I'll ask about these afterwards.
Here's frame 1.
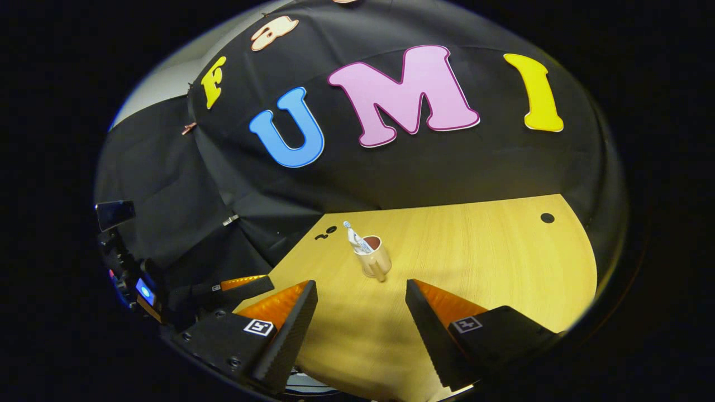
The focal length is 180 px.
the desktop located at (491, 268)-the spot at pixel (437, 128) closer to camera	The desktop located at (491, 268)
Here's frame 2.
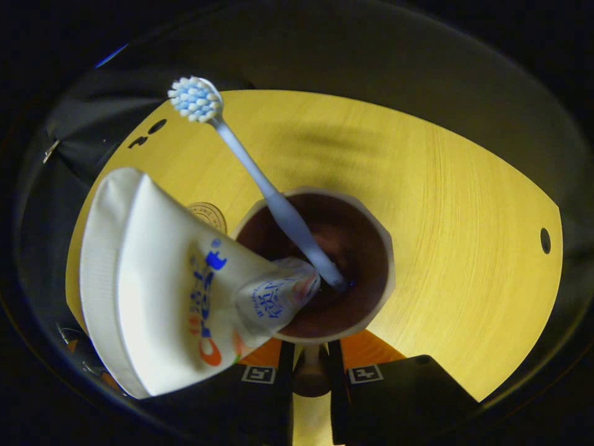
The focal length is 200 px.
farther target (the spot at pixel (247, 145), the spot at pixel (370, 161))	The spot at pixel (247, 145)
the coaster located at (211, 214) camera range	22.9 centimetres
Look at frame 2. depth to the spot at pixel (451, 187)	20.0 centimetres
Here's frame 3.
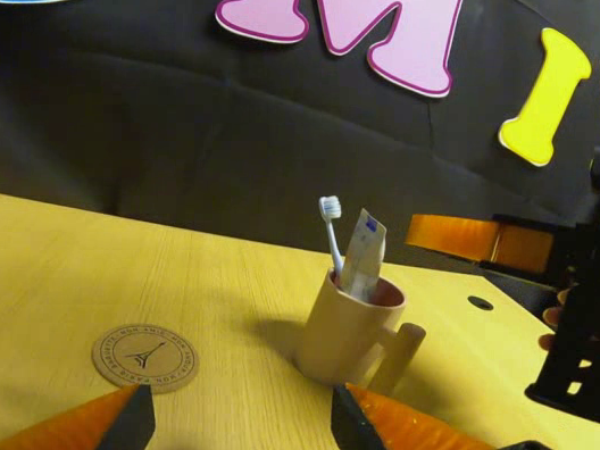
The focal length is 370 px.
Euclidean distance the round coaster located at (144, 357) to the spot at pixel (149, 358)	0.4 centimetres
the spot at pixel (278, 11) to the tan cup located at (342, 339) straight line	43.6 centimetres
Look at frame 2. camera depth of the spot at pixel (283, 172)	23.6 centimetres
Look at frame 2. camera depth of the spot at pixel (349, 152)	23.5 centimetres
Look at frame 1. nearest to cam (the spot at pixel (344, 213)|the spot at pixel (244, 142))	The spot at pixel (244, 142)
